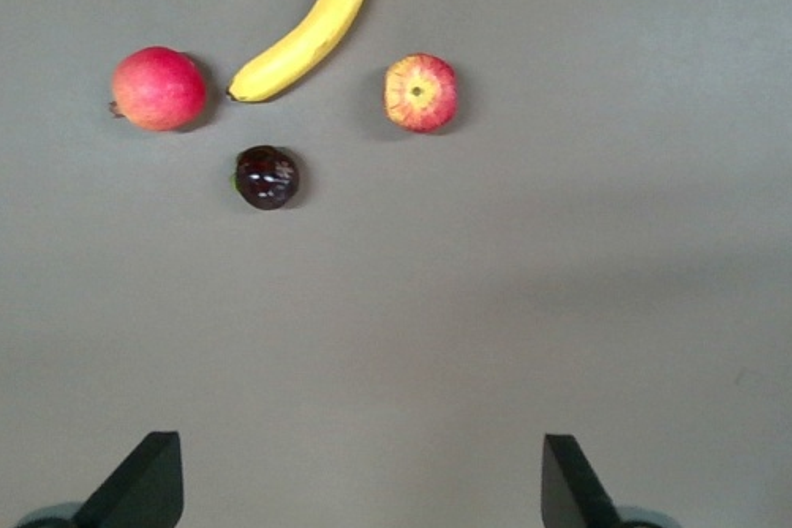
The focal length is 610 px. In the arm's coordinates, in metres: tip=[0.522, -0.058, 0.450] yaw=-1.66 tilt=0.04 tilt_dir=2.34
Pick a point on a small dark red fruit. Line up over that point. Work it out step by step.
Small dark red fruit: at (266, 176)
Spot straight below the gripper: (402, 242)
Error right in the picture ≈ -0.123 m
Error up in the picture ≈ 0.070 m
Picture right, in the arm's axes = (cos(yaw), sin(yaw)) = (cos(-1.66), sin(-1.66)) = (-0.089, -0.996)
Picture up, in the arm's axes = (-sin(yaw), cos(yaw)) = (0.996, -0.089)
Move = error right · picture right + error up · picture up = -0.123 · (-0.089, -0.996) + 0.070 · (0.996, -0.089) = (0.081, 0.116) m
Goal = tip + move = (0.522, -0.058) + (0.081, 0.116) = (0.603, 0.058) m
Distance to move = √(0.081² + 0.116²) = 0.141 m
Lined up to begin with (within 0.02 m)? 0.141 ≥ 0.02, so no
